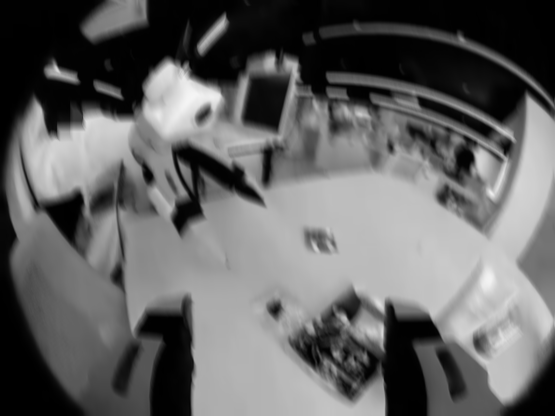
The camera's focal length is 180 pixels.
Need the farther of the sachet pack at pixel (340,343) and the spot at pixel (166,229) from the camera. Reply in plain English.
Of the pair the sachet pack at pixel (340,343) and the spot at pixel (166,229), the one farther out is the spot at pixel (166,229).
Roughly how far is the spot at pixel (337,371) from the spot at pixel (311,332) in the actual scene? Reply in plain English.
The spot at pixel (337,371) and the spot at pixel (311,332) sit about 0.066 m from each other.
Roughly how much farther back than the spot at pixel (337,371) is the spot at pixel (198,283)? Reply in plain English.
The distance from the camera to the spot at pixel (198,283) exceeds that to the spot at pixel (337,371) by 0.085 m.
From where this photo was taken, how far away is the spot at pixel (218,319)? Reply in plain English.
The distance from the camera to the spot at pixel (218,319) is 0.201 m.
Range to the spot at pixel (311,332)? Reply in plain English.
The spot at pixel (311,332) appears at a camera distance of 0.203 m.
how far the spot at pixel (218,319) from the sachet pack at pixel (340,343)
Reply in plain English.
The Euclidean distance from the spot at pixel (218,319) to the sachet pack at pixel (340,343) measures 0.162 m.
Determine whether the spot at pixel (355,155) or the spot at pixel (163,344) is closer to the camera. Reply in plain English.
Comparing the spot at pixel (355,155) with the spot at pixel (163,344), the nearer to the camera is the spot at pixel (163,344).
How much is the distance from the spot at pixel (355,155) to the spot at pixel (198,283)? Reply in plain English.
The spot at pixel (355,155) and the spot at pixel (198,283) sit about 2.569 m from each other.
